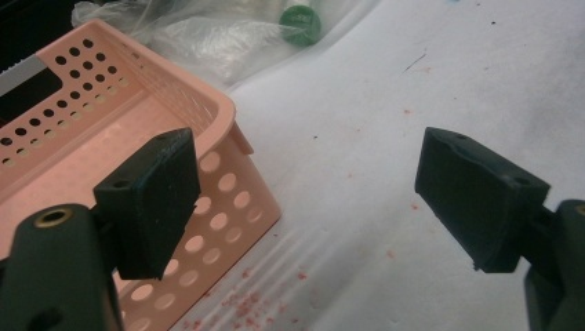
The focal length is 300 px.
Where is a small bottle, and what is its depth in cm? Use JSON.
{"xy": [300, 17], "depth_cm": 27.0}
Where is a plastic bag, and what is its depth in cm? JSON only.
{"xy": [224, 37], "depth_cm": 27.9}
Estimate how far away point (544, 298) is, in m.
0.063
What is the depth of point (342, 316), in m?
0.137
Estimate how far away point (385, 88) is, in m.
0.218
